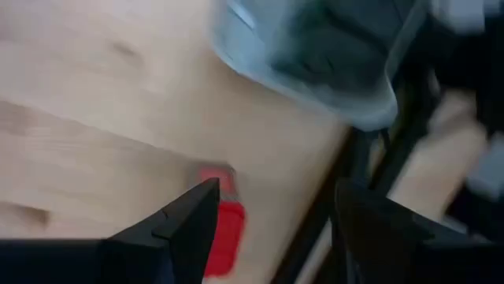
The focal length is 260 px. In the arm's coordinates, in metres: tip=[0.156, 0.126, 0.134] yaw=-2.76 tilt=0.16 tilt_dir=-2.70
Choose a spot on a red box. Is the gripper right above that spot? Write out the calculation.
Red box: pixel (224, 236)
Where the gripper would land: (239, 110)
Offset right in the image ≈ -0.021 m
Offset up in the image ≈ -0.074 m
Image right, in the arm's axes = (cos(yaw), sin(yaw)) = (cos(-2.76), sin(-2.76)) = (-0.928, -0.372)
Image up, in the arm's axes = (-sin(yaw), cos(yaw)) = (0.372, -0.928)
Move = offset right × image right + offset up × image up = -0.021 × (-0.928, -0.372) + (-0.074) × (0.372, -0.928) = (-0.008, 0.076) m
New position = tip + move = (0.156, 0.126) + (-0.008, 0.076) = (0.148, 0.202) m
Length of the move = √((-0.008)² + 0.076²) = 0.076 m
Lined up (within 0.02 m)? 0.076 ≥ 0.02, so no
